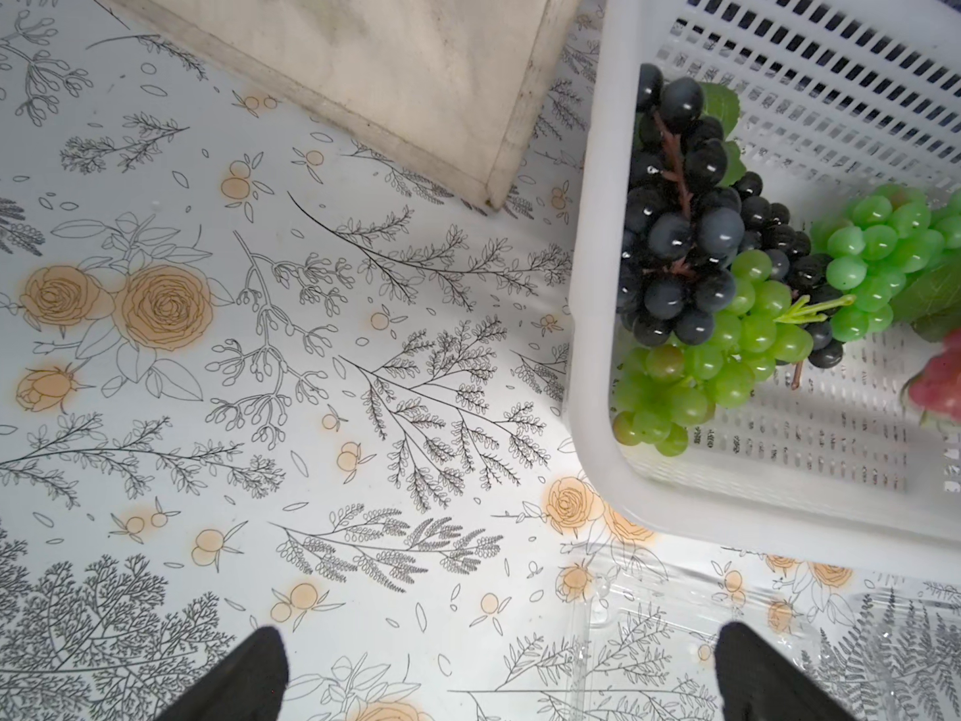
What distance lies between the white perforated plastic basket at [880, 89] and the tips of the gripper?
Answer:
About 34.3 cm
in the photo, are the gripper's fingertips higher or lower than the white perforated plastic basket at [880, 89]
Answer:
Lower
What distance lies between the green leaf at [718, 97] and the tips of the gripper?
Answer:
About 26.1 cm
